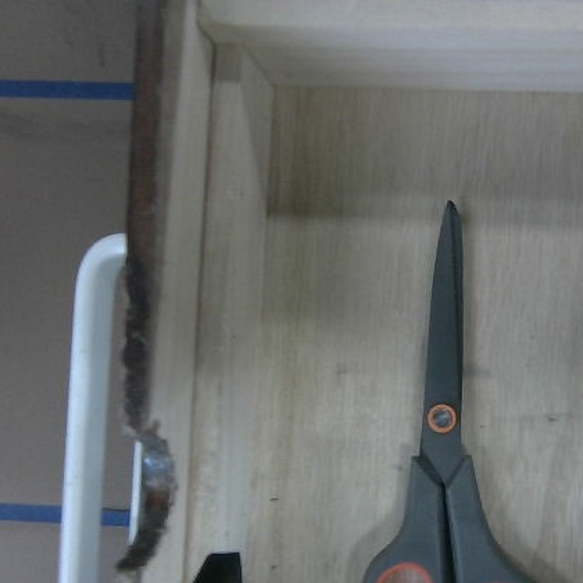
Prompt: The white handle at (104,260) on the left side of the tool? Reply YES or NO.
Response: YES.

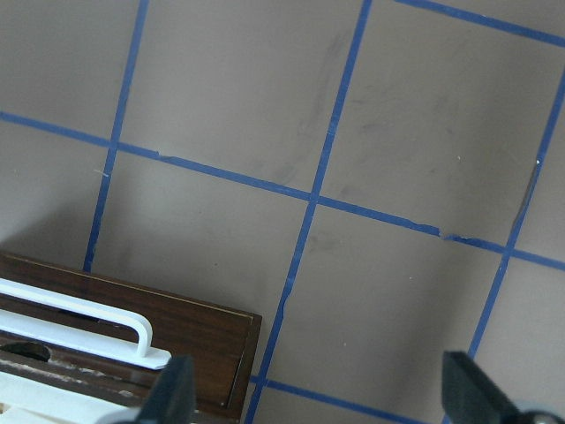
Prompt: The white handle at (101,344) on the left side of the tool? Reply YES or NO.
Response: YES.

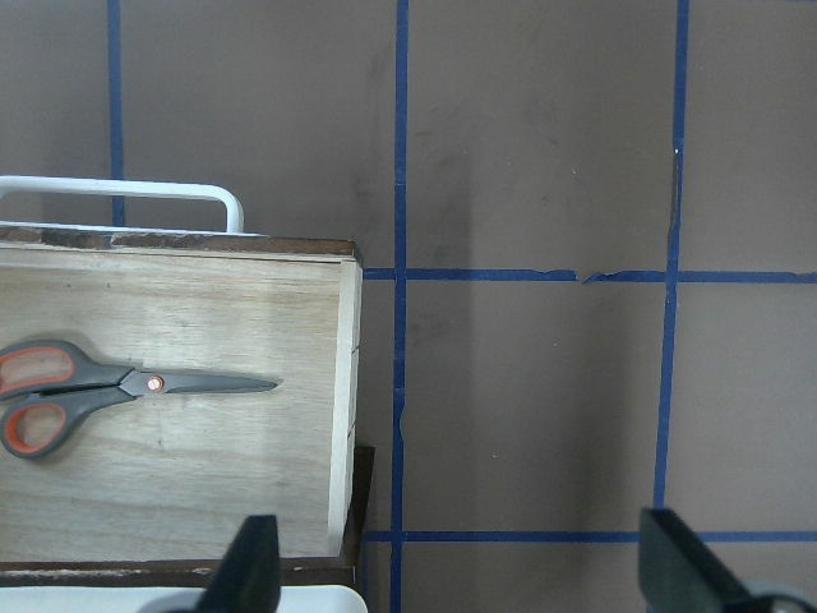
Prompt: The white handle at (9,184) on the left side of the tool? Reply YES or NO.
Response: YES.

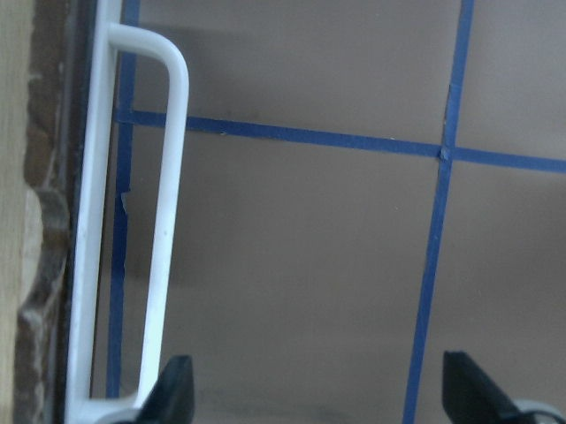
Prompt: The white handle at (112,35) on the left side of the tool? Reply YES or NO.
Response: YES.

